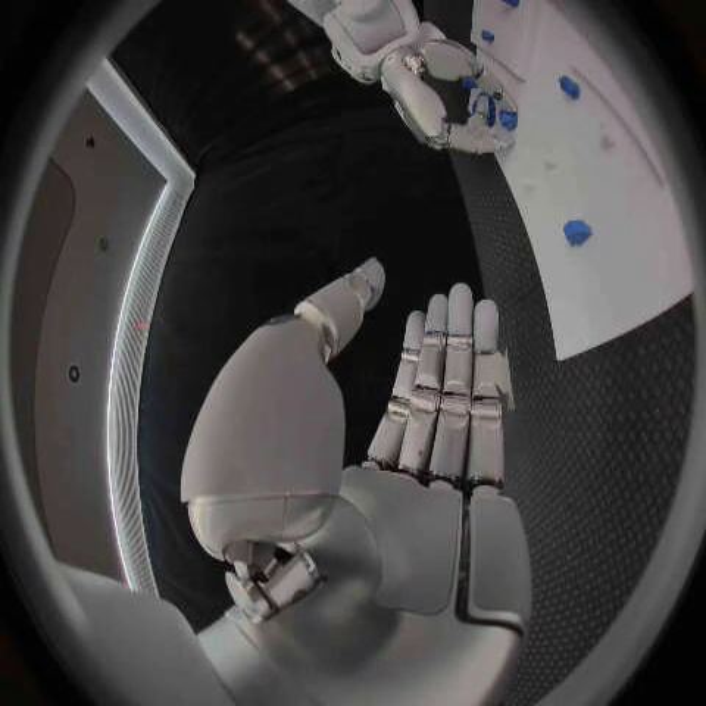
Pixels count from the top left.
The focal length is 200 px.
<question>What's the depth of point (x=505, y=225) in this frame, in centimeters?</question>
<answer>About 22.0 cm</answer>
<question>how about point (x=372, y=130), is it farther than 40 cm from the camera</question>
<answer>Yes</answer>
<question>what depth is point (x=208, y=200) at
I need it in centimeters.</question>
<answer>About 111.1 cm</answer>
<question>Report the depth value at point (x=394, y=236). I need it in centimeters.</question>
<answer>About 66.2 cm</answer>
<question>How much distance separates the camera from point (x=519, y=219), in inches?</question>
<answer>About 7.4 in</answer>
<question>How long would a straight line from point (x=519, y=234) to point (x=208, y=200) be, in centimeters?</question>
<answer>About 182.0 cm</answer>
